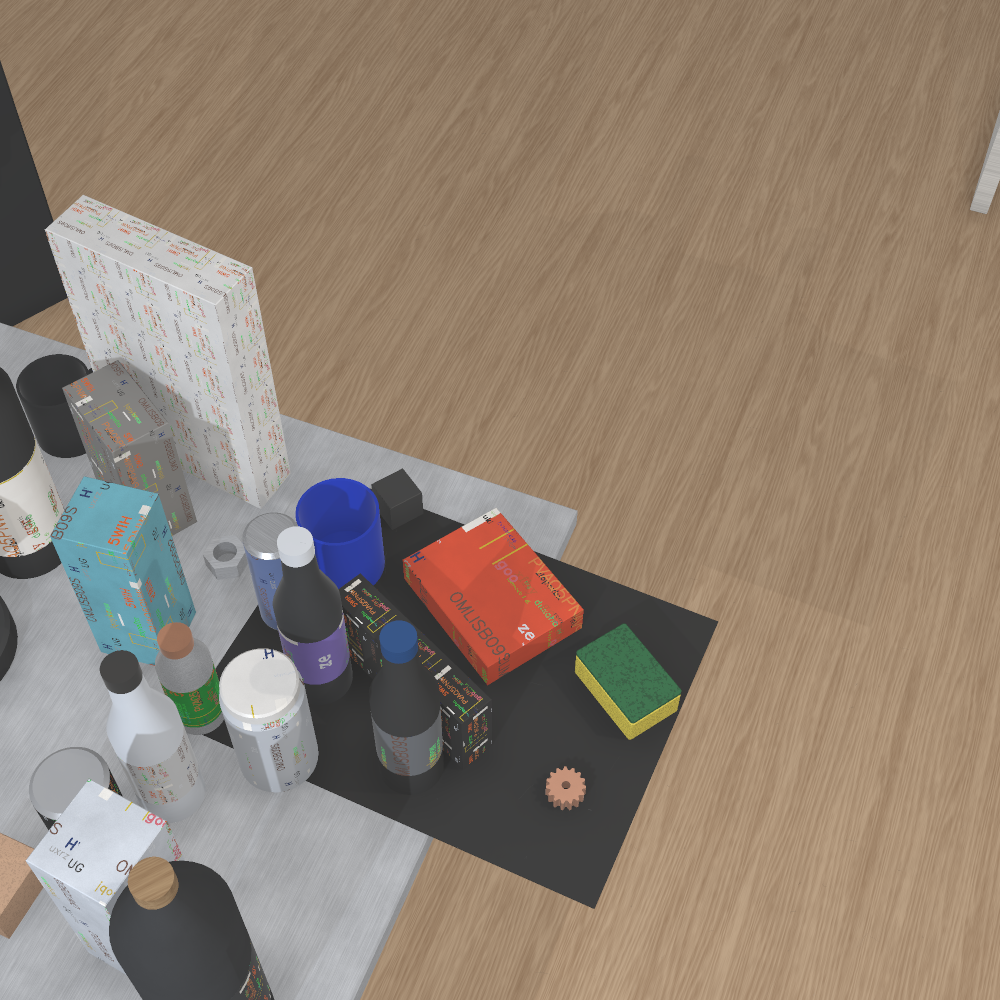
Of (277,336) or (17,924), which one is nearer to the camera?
(17,924)

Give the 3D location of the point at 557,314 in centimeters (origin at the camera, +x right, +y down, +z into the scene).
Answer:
(10.4, -33.5, 254.6)

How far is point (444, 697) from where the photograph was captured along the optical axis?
4.085 ft

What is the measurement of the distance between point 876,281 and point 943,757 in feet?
3.16

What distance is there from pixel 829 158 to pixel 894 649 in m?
1.12

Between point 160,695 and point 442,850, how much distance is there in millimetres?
863

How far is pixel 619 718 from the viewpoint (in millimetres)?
1316

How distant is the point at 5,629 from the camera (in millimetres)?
1353

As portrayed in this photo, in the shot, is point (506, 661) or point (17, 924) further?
point (506, 661)

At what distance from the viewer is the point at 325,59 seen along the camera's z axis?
298.1cm

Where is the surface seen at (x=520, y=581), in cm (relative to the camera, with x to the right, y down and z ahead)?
(2.0, 8.0, 138.5)

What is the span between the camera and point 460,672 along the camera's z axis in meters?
1.26

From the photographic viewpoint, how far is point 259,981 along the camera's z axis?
1085 millimetres

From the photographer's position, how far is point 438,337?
251.1cm

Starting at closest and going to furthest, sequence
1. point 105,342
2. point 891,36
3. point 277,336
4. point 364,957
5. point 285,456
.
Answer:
point 364,957 < point 105,342 < point 285,456 < point 277,336 < point 891,36

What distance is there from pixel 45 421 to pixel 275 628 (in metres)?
0.34

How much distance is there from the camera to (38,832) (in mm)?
1267
